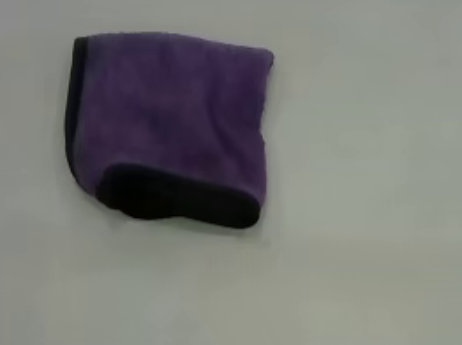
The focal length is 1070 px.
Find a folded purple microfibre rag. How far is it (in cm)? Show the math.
Position in the image: (173, 125)
Opposite edges: (66, 118), (261, 136)
Size in pixels = √((261 − 66)² + (136 − 118)²) = 196 px
True size ≈ 10.7 cm
Distance from the camera = focal length × true size ÷ size in pixels = 1070 × 10.7 ÷ 196 = 58.4 cm
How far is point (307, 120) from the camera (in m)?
0.596
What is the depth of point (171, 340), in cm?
52.7
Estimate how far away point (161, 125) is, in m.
0.587
